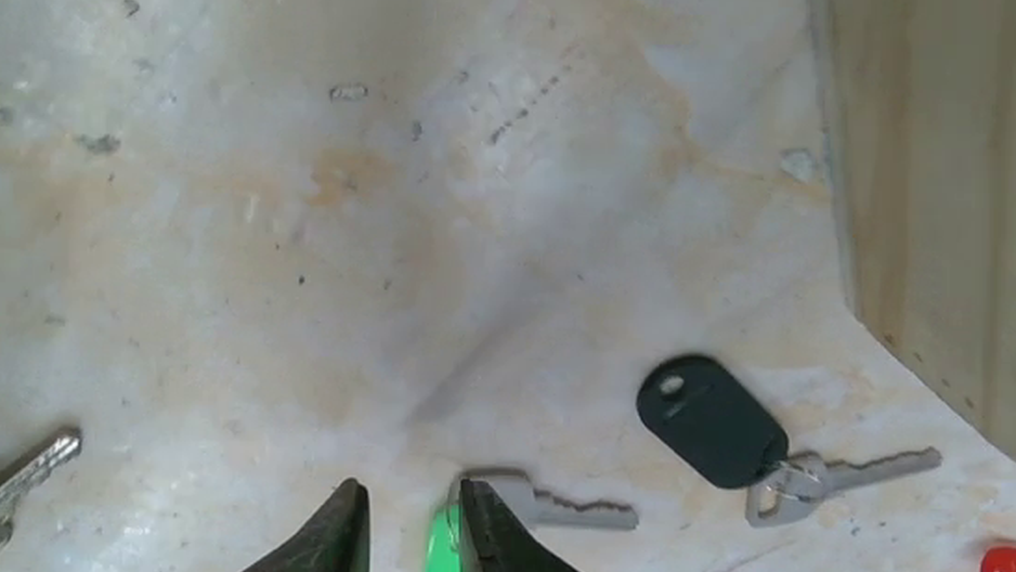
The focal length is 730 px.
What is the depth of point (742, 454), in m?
0.18
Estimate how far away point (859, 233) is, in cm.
14.0
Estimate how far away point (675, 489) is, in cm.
19.0
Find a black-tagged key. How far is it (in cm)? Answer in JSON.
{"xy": [693, 405], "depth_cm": 17.0}
